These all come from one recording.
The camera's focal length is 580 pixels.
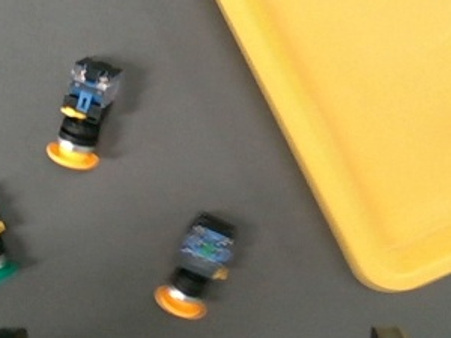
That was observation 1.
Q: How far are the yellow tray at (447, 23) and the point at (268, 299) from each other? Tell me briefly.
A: roughly 26.5cm
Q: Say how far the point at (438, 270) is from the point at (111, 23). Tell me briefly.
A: About 31.4cm, straight-line.
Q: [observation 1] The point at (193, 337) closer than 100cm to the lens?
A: yep
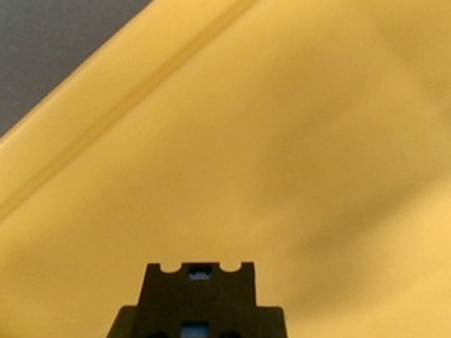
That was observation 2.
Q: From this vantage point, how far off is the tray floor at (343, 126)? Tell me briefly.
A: Approximately 19.4cm.
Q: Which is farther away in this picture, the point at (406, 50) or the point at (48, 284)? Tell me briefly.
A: That's the point at (48, 284).
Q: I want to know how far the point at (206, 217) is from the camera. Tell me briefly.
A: Roughly 20.8cm from the viewpoint.
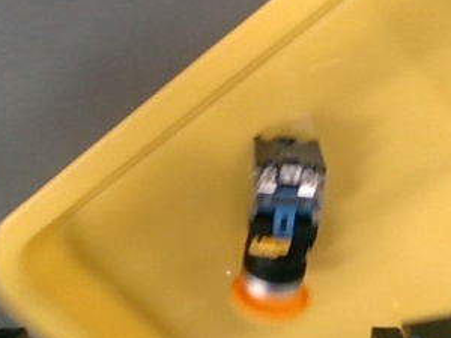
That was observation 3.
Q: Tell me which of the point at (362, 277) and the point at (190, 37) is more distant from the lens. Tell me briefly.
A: My answer is the point at (362, 277).
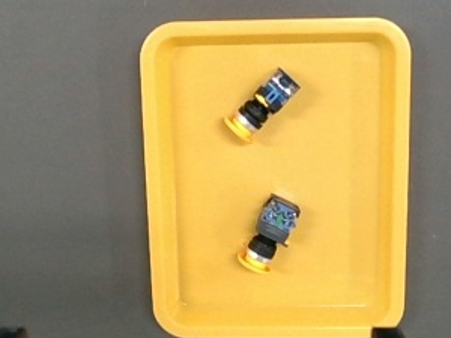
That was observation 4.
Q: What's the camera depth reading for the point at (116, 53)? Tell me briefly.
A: About 60.5cm.
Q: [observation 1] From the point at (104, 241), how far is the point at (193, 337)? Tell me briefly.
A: Looks like 11.7cm.
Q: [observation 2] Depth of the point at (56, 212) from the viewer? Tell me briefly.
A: Depth: 20.5cm.
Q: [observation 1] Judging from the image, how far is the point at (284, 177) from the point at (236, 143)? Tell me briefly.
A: Roughly 4.8cm.
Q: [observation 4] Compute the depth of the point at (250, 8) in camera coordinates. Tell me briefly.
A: It's roughly 58.7cm from the lens.
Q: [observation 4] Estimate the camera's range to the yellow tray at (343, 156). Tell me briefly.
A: The yellow tray at (343, 156) sits about 61.0cm away.
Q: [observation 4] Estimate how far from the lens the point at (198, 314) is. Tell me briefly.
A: Somewhere near 64.4cm.
